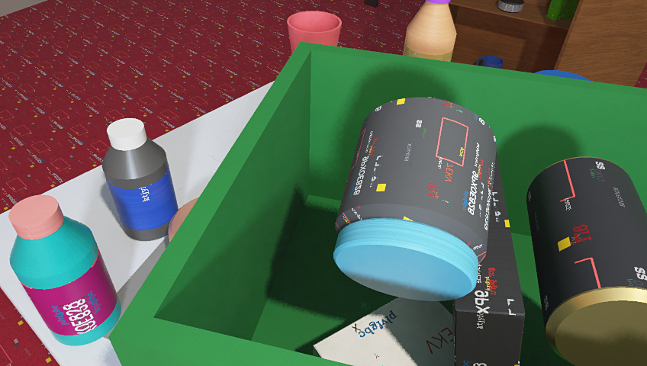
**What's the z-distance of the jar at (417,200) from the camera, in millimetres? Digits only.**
238

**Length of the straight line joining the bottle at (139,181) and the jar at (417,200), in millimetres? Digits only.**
278

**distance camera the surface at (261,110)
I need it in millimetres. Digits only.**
340

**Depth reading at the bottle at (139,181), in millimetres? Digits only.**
423

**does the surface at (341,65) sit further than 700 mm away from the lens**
no

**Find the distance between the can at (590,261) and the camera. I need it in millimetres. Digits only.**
245

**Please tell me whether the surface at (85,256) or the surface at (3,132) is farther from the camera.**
surface at (3,132)

